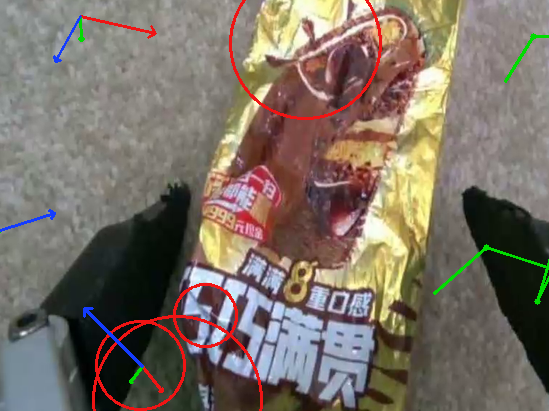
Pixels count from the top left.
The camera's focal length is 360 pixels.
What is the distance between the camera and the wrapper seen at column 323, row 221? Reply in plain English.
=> Depth: 104 mm.
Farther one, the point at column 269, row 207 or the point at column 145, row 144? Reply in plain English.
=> Farther: the point at column 145, row 144
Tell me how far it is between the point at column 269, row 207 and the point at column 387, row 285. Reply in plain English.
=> Roughly 37 mm.
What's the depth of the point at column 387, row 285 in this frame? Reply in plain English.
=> 98 mm.
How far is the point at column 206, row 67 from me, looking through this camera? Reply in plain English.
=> I'd estimate 139 mm.
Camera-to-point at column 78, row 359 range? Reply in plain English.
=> Estimated at 76 mm.
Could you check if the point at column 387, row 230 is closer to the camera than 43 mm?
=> No.
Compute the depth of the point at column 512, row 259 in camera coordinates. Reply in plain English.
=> 97 mm or so.
